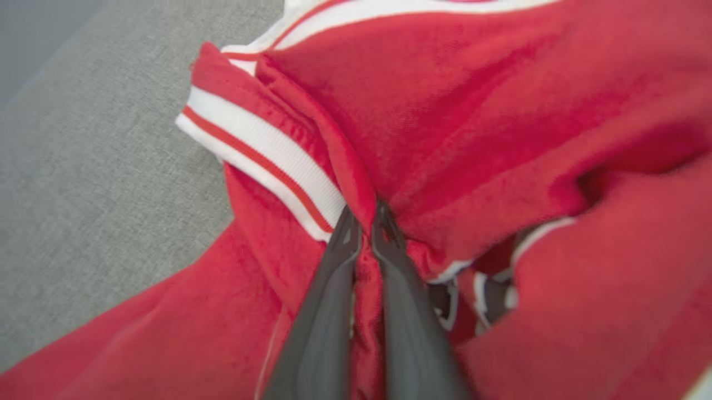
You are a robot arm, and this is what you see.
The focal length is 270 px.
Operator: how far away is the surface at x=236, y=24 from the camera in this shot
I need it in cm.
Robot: 14.6 cm
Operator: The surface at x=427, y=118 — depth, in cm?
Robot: 7.4 cm
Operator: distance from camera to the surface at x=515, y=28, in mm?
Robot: 67 mm
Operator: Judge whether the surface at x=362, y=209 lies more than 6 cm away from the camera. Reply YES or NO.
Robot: YES
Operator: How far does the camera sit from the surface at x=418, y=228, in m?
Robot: 0.084 m
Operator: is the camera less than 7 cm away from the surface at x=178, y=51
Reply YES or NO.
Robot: NO
